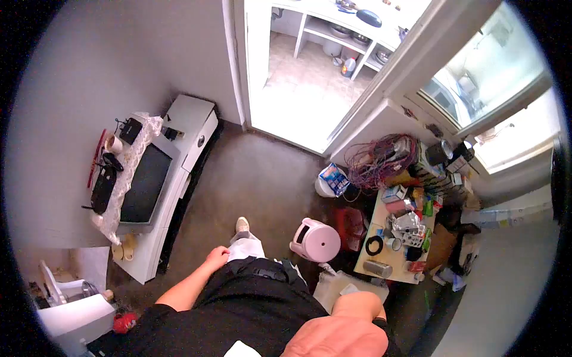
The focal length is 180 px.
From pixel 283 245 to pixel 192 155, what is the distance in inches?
37.39

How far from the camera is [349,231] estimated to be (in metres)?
1.26

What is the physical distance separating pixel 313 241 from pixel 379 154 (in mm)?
660

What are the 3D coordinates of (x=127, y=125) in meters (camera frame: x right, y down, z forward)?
(-0.691, -0.232, 0.558)

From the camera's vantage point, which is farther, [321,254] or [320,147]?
[320,147]

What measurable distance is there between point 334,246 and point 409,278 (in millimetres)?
588

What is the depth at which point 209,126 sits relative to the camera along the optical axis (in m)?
1.19

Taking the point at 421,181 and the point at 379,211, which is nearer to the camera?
the point at 421,181

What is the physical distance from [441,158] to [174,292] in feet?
3.94

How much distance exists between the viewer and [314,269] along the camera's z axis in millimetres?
1192

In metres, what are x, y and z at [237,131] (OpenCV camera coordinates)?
(-0.400, -0.397, 1.485)

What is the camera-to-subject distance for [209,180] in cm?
135.0

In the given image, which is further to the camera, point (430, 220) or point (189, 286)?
point (430, 220)

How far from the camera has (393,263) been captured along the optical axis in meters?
0.89

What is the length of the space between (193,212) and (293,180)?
82.2 cm

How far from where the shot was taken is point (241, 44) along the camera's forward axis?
0.68 metres

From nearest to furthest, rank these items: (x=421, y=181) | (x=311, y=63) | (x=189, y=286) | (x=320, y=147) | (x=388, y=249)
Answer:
(x=189, y=286), (x=421, y=181), (x=388, y=249), (x=320, y=147), (x=311, y=63)

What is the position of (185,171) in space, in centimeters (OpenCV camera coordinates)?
(-65.8, -5.0, 108.4)

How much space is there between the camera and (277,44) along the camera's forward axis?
1689 mm

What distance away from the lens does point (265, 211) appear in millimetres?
1392

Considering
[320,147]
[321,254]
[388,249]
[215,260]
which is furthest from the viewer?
[320,147]

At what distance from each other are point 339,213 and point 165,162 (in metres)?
1.20

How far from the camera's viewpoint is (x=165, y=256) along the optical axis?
108.1 centimetres
